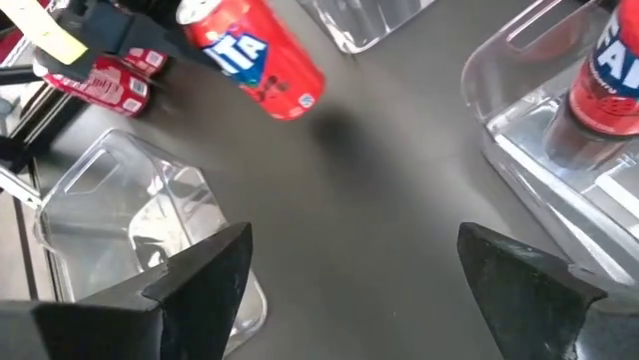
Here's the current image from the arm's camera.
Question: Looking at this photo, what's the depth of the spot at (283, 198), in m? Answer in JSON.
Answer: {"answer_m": 0.358}

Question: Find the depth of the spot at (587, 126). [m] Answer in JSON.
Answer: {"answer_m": 0.248}

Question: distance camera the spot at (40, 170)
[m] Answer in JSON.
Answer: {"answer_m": 0.587}

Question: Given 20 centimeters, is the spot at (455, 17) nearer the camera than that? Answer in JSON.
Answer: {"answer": false}

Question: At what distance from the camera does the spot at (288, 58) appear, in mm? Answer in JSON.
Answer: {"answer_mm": 264}

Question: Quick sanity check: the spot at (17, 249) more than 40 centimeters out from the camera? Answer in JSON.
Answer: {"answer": true}

